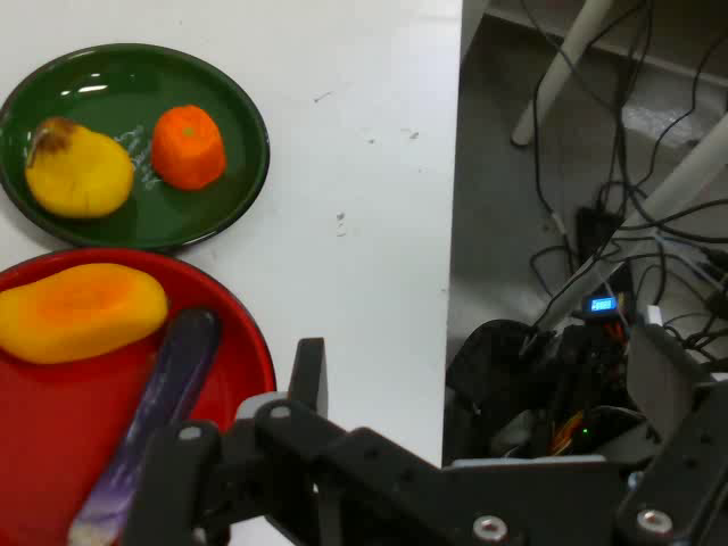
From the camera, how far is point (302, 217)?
about 62.6 centimeters
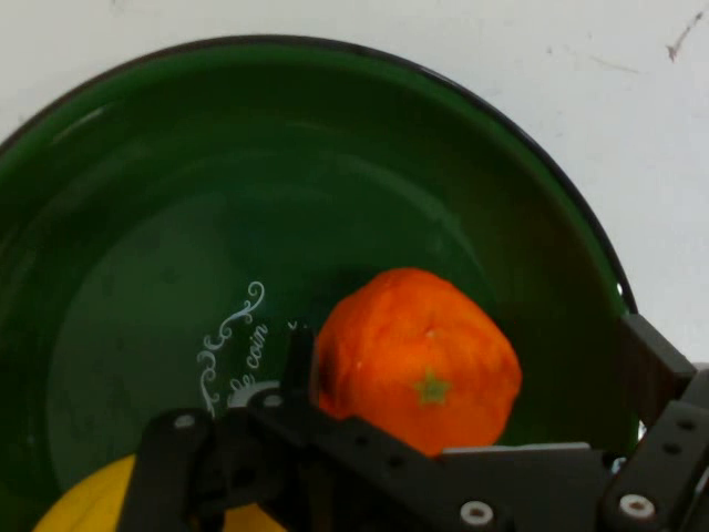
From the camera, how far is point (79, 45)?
about 23.9 centimeters
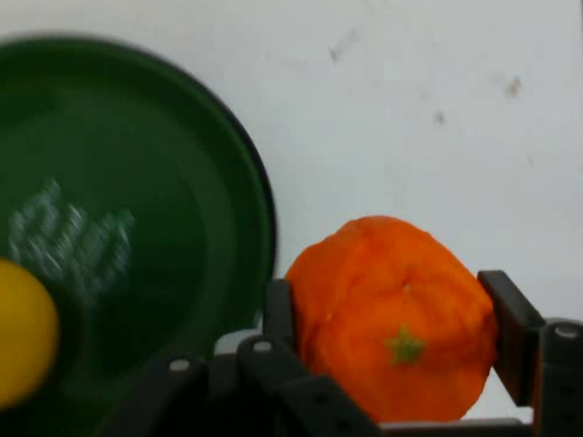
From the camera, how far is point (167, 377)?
about 13.2 centimeters
